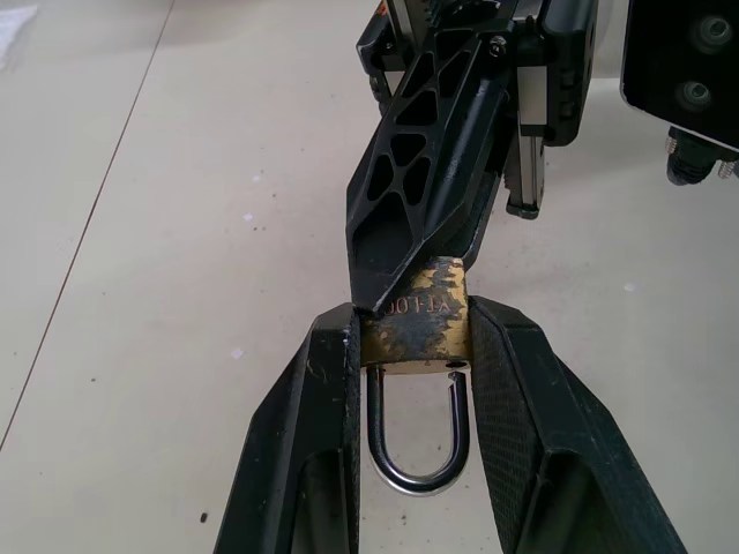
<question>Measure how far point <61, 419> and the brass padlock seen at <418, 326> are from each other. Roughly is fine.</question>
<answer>About 184mm</answer>
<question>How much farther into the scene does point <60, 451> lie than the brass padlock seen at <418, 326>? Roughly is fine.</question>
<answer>About 93mm</answer>
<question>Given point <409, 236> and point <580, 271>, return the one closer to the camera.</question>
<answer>Point <409, 236></answer>
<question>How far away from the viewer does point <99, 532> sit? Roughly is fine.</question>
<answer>About 166mm</answer>
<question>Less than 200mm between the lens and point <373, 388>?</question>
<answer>Yes</answer>
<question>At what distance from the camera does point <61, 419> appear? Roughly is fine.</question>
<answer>About 195mm</answer>
